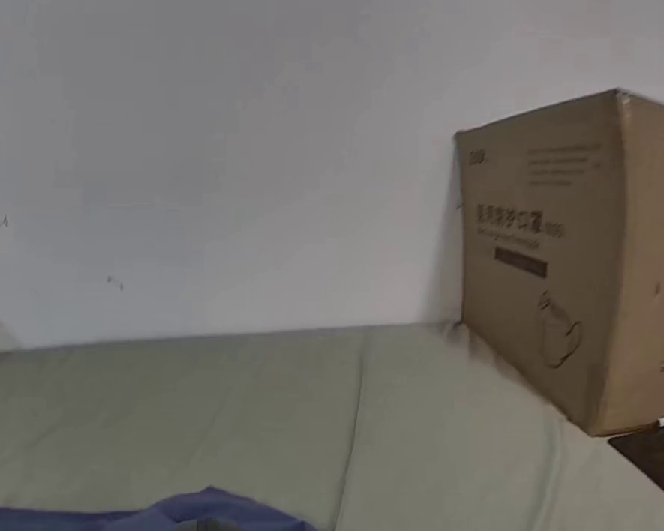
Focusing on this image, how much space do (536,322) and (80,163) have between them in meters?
1.124

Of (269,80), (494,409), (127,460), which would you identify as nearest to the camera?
(127,460)

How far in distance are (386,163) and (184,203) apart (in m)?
0.520

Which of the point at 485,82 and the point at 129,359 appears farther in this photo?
the point at 485,82

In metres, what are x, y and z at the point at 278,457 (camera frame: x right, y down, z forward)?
(-0.063, 0.253, 0.524)

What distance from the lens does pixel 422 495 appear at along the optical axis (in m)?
0.447

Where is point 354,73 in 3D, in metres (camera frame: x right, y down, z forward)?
(0.081, -0.486, 1.044)

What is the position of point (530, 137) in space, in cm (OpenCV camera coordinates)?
(38.3, -24.7, 75.6)

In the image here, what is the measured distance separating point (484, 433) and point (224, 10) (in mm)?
1089

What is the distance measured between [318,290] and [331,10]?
738 millimetres

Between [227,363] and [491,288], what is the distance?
629 mm

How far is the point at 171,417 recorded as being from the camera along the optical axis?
24.47 inches

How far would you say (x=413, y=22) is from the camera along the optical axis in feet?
3.418

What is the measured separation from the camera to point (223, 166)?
103.5cm

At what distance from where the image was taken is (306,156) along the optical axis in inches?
41.71

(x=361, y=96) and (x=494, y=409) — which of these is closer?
(x=494, y=409)

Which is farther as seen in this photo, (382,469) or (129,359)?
(129,359)

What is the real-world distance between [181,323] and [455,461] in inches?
31.70

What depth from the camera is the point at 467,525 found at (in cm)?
39.6

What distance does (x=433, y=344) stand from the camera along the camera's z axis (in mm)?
967

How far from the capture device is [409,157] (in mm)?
1092

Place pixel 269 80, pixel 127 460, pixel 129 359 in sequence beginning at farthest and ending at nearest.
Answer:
1. pixel 269 80
2. pixel 129 359
3. pixel 127 460

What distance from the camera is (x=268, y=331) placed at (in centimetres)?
109.8
